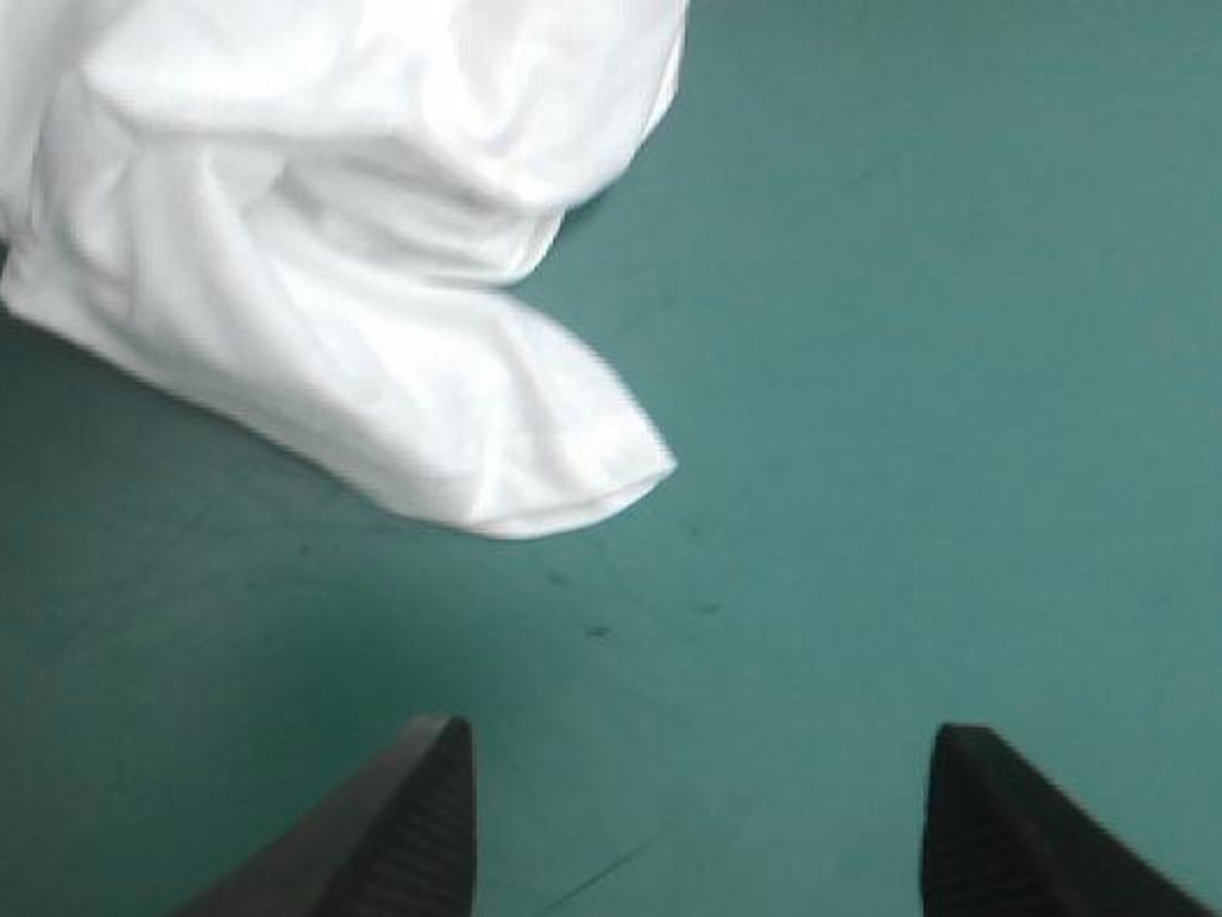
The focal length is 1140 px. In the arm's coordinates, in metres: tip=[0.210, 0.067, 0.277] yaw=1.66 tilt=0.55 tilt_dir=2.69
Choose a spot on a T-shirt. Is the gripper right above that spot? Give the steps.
T-shirt: at (487, 417)
Going straight down, the gripper lands at: (471, 689)
Gap right in the picture ~ 0.001 m
Gap up in the picture ~ 0.073 m
Picture right, in the arm's axes = (cos(yaw), sin(yaw)) = (cos(1.66), sin(1.66)) = (-0.089, 0.996)
Picture up, in the arm's axes = (-sin(yaw), cos(yaw)) = (-0.996, -0.089)
Move = gap right * picture right + gap up * picture up = 0.001 * (-0.089, 0.996) + 0.073 * (-0.996, -0.089) = (-0.073, -0.006) m
Goal = tip + move = (0.210, 0.067) + (-0.073, -0.006) = (0.137, 0.061) m
Distance to move = sqrt((-0.073)**2 + (-0.006)**2) = 0.073 m
Lined up (within 0.02 m)? 0.073 >= 0.02, so no
